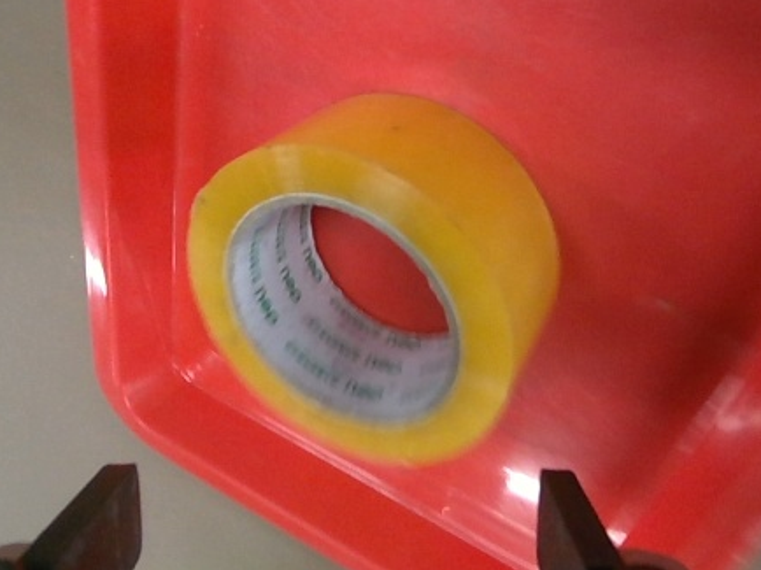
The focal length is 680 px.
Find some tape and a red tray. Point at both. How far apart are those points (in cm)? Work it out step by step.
Tape: pixel (381, 391), depth ≈ 23.4 cm
Red tray: pixel (689, 11), depth ≈ 17.0 cm
Difference across the image ≈ 13.6 cm
Depth difference = 23.4 − 17.0 = 6.4 cm
Straight-line distance = √(difference across the image² + depth difference²) = √(13.6² + 6.4²) = 15.0 cm
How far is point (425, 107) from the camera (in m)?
0.210
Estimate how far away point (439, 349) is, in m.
0.242
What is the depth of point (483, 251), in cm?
17.8
